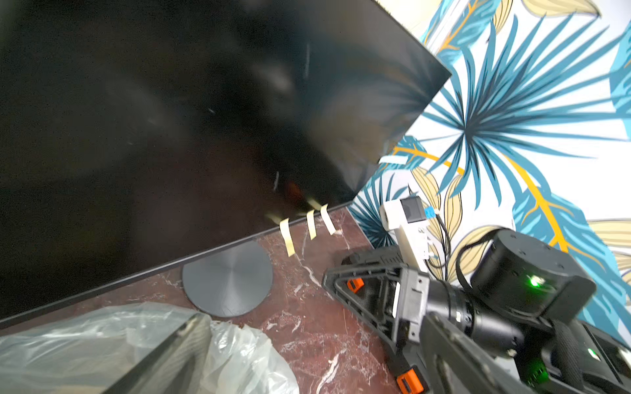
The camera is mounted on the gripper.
The separation between the fingertips and the pale yellow sticky note seen at x=286, y=234 measures 35.8 centimetres.
